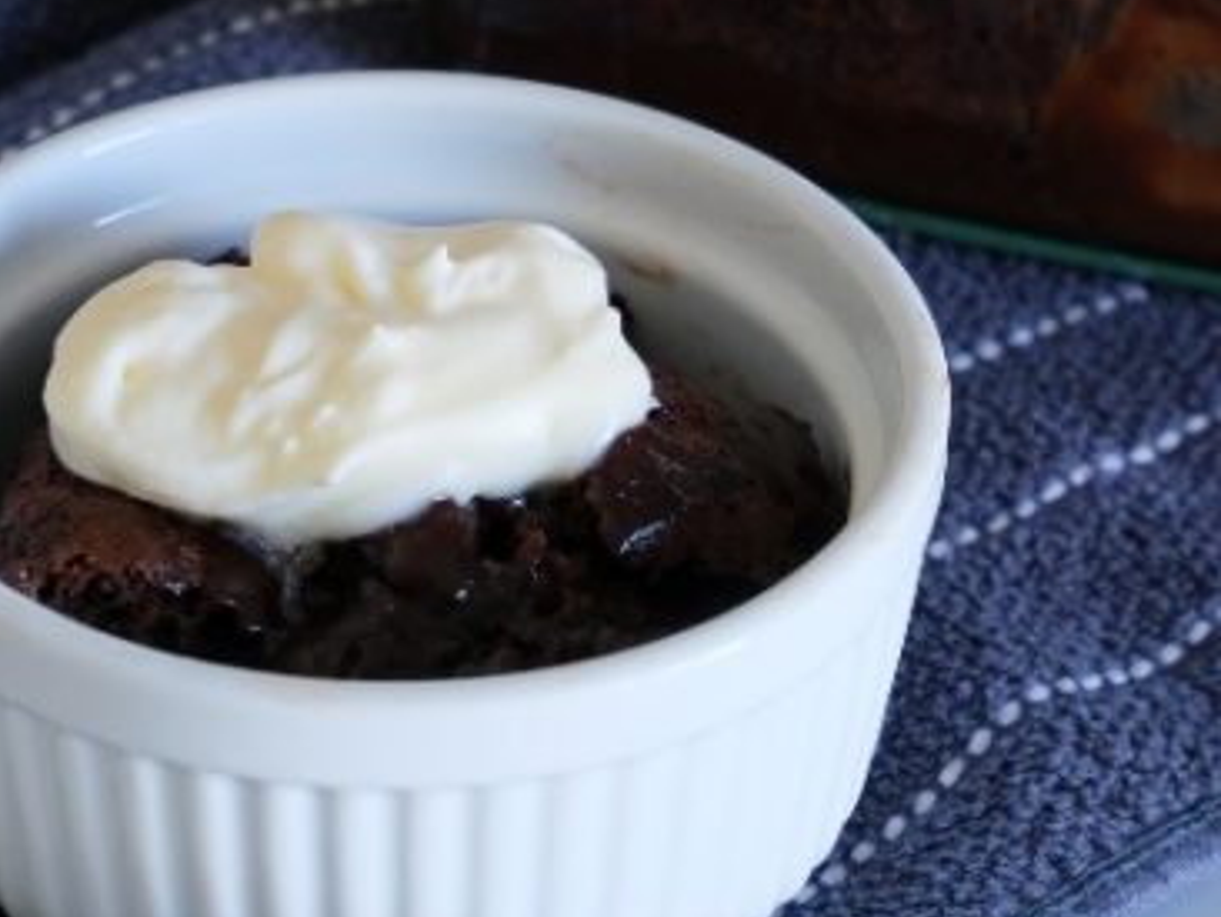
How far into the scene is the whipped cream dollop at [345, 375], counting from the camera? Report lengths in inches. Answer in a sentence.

The estimated depth of the whipped cream dollop at [345, 375] from the camera is 15.6 in.

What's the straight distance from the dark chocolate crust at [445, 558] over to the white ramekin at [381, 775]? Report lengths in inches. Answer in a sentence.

The 3D distance between the dark chocolate crust at [445, 558] and the white ramekin at [381, 775] comes to 1.0 in.

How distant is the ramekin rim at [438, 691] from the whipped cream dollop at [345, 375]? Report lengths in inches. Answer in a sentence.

From the whipped cream dollop at [345, 375] to the ramekin rim at [438, 691] it is 1.3 in.

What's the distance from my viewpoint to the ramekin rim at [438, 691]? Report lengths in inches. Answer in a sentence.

The picture puts the ramekin rim at [438, 691] at a depth of 14.7 in.

